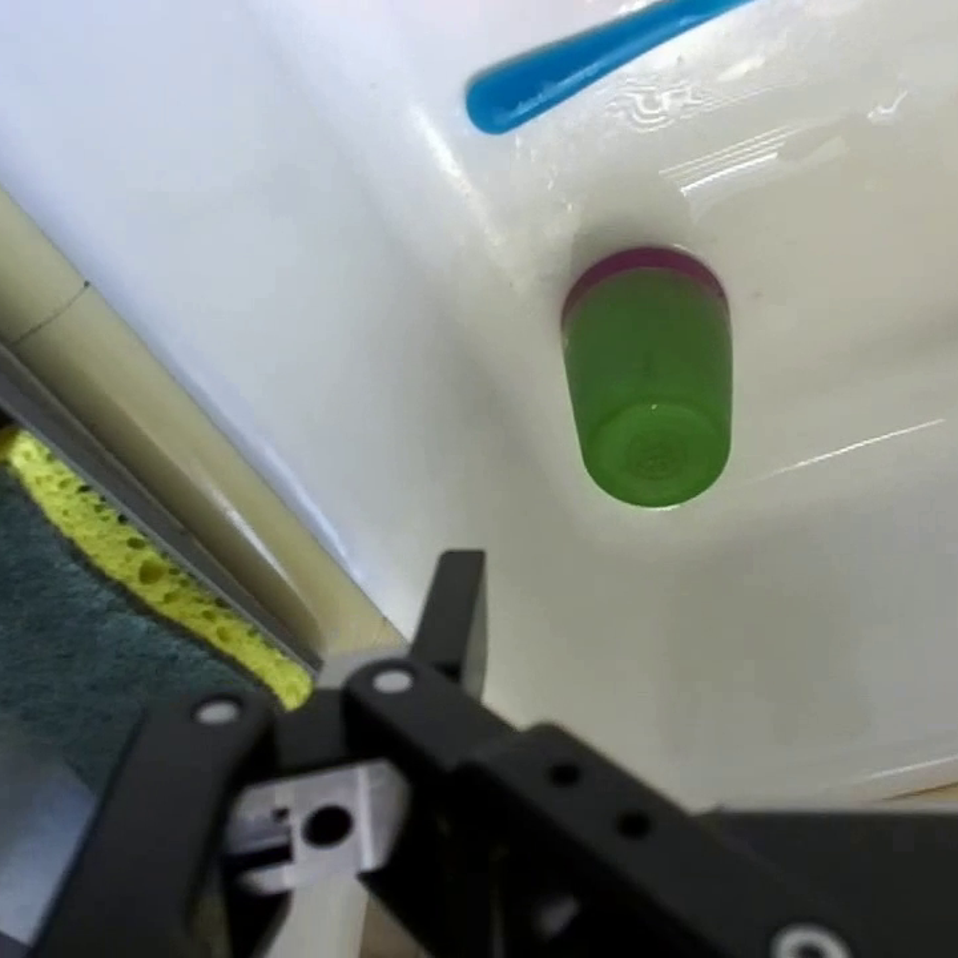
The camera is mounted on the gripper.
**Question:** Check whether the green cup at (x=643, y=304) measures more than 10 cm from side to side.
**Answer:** no

